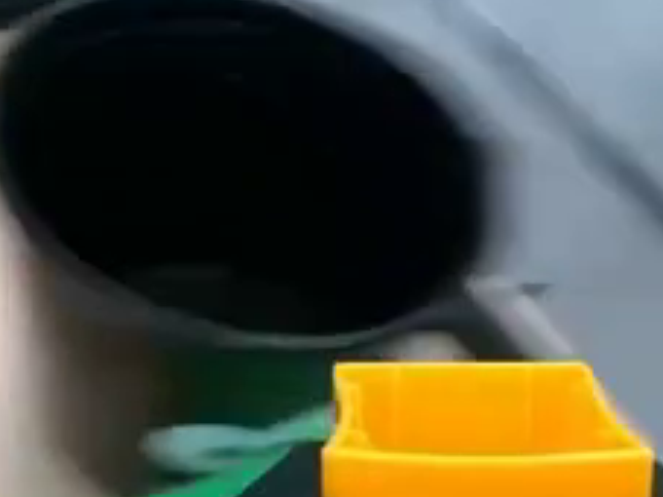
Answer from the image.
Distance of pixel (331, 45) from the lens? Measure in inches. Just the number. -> 12.6
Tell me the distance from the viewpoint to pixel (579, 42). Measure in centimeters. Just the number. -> 240.9
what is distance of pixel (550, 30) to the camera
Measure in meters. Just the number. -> 2.405
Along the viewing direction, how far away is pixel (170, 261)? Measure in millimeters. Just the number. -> 364
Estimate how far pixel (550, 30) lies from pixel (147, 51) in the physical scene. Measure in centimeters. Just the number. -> 223.6
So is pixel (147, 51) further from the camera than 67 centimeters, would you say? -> no
